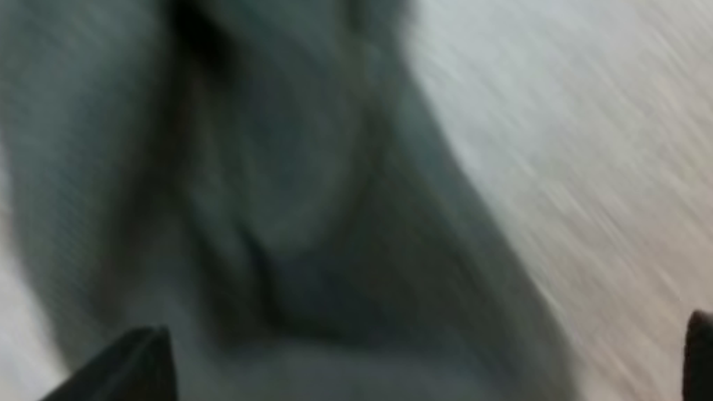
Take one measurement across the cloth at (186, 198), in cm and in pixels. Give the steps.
Actual size ≈ 14.7 cm
Edge pixels: (20, 262), (429, 106)
Size in the image = √((429 - 20)² + (262 - 106)²) = 438 px
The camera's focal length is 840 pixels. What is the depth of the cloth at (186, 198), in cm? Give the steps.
Distance from the camera = focal length × actual size / size in the image = 840 × 14.7 / 438 = 28.2 cm
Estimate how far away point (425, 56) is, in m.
0.283
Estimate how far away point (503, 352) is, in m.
0.270
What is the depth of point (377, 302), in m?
0.270
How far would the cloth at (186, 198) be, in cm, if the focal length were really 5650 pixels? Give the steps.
Distance from the camera = focal length × actual size / size in the image = 5650 × 14.7 / 438 = 189.6 cm
